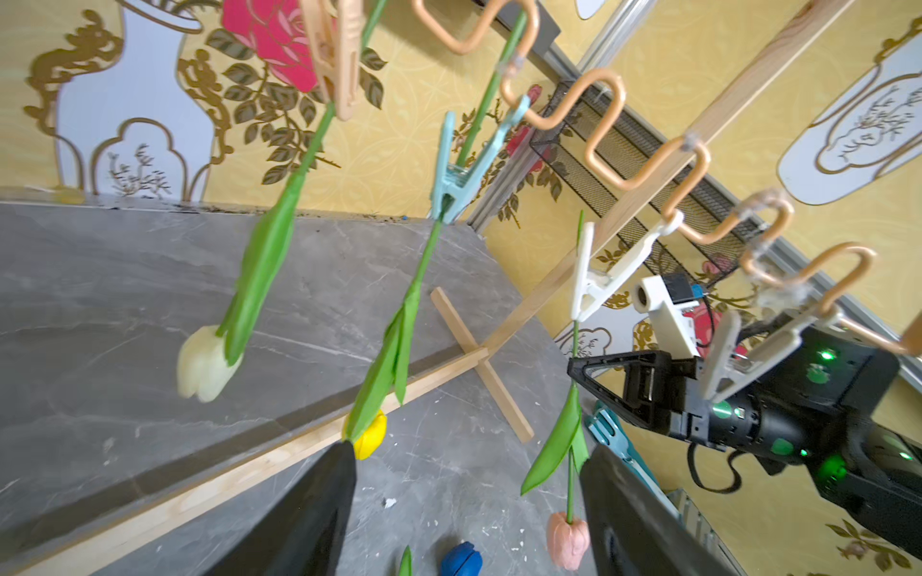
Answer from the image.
Operator: How far does the TCP still need to travel forward to reach the level of the pink tulip seen at 568,536?
Robot: about 90 mm
Operator: Is the pink tulip seen at 568,536 rightward of where the gripper currently is?
Robot: yes
